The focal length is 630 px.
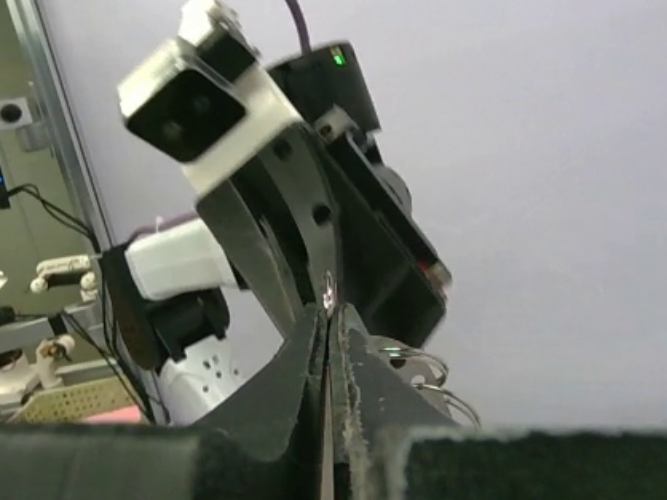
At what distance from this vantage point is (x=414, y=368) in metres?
0.227

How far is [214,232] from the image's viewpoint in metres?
0.261

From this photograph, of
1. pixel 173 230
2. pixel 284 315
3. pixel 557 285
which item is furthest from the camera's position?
pixel 557 285

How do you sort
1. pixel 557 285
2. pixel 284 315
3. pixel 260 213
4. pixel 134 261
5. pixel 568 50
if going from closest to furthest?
pixel 284 315
pixel 260 213
pixel 134 261
pixel 568 50
pixel 557 285

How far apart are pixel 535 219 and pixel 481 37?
233 mm

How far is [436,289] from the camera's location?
257 millimetres

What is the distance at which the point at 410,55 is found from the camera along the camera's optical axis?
74.4 cm

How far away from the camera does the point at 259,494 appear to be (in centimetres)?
4.5

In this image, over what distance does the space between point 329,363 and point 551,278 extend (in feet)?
2.455

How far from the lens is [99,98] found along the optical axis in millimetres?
783

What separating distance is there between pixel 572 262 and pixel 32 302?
1.753 metres

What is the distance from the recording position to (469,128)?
30.00 inches

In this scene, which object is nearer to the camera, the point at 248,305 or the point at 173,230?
the point at 173,230

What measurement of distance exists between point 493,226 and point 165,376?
0.442m

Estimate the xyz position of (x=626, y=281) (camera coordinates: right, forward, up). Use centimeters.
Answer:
(37.5, 79.8, -4.1)

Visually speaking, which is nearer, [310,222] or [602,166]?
[310,222]

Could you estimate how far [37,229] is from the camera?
2.388 metres

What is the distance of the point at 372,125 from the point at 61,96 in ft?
1.903

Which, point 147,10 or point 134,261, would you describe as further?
point 147,10

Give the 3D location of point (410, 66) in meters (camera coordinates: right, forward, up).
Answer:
(0.093, 0.748, 0.221)

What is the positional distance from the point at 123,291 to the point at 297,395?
503 millimetres

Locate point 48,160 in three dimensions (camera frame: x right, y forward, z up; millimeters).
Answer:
(-372, 811, 117)

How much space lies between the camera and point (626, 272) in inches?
31.29
